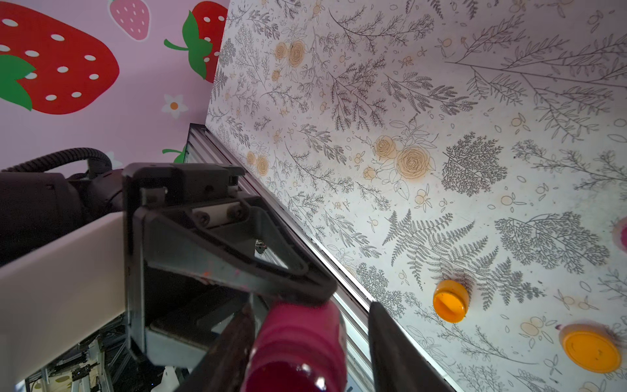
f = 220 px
[request] How far forward, along the gripper's axis, is the orange lid near (x=451, y=298) from the tips of the jaws, in cm? Roughly is fine.
[reply] 10
[request] What's the horizontal offset of the orange lid near (x=451, y=298) from the tool tip in this view, in cm? Roughly is fine. Use signs: + is right.
[reply] +15
[request] Is the fingertip distance to the pink paint jar near (x=299, y=347) shorter than 1 centimeter?
[reply] No.
